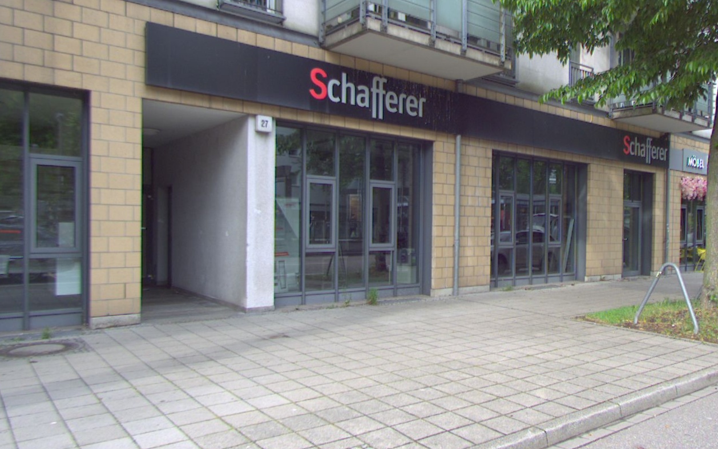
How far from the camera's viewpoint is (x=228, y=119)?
9.59 meters

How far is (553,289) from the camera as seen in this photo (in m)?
12.1

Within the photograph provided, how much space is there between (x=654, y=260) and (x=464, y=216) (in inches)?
315

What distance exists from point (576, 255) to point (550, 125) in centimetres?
356

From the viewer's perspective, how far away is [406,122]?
1048 cm

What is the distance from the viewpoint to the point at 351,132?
1037 cm

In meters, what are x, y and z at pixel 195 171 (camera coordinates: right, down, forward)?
(-3.00, -0.96, 11.01)

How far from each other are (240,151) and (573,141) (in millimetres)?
8071

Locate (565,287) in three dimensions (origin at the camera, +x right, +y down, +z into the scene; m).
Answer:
(4.78, 1.39, 12.60)

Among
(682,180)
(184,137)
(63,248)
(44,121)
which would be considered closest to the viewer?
(63,248)

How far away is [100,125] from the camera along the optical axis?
781 cm

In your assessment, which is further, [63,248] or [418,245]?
[418,245]

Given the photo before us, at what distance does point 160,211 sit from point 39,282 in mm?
4003

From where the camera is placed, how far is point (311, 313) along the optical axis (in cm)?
891

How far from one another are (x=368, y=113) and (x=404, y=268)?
480 centimetres

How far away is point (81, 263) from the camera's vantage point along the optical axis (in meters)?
8.13

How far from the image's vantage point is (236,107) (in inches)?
347

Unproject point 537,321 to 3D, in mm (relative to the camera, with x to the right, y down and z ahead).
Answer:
(2676, 1400, 8220)

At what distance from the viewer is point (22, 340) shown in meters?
7.07

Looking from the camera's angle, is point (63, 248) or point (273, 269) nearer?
point (63, 248)

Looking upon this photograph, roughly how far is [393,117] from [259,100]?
2.52 meters

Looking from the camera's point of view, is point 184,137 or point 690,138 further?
point 690,138

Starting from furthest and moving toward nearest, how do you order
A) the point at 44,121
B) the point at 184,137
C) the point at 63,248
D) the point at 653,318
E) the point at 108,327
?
the point at 184,137 → the point at 44,121 → the point at 63,248 → the point at 653,318 → the point at 108,327
